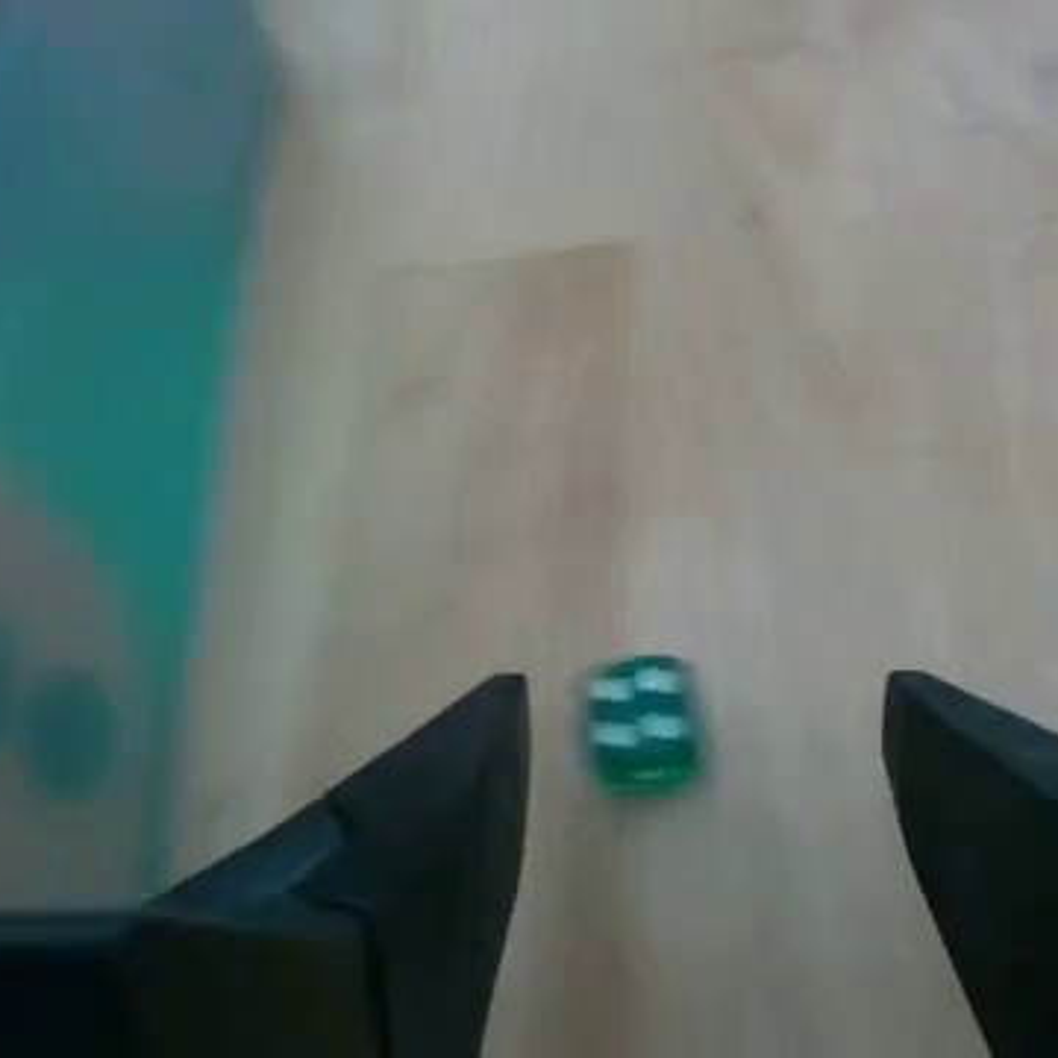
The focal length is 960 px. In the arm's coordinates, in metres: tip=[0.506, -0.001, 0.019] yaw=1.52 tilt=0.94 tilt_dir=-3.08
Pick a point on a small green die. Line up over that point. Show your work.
Small green die: at (642, 724)
Where the gripper would land: (715, 745)
Offset right in the image ≈ -0.009 m
Offset up in the image ≈ 0.003 m
Image right, in the arm's axes = (cos(yaw), sin(yaw)) = (cos(1.52), sin(1.52)) = (0.051, 0.999)
Image up, in the arm's axes = (-sin(yaw), cos(yaw)) = (-0.999, 0.051)
Move = offset right × image right + offset up × image up = -0.009 × (0.051, 0.999) + 0.003 × (-0.999, 0.051) = (-0.003, -0.009) m
Goal = tip + move = (0.506, -0.001) + (-0.003, -0.009) = (0.503, -0.010) m
Distance to move = √((-0.003)² + (-0.009)²) = 0.009 m
Lined up already (within 0.02 m)? 0.009 < 0.02, so yes
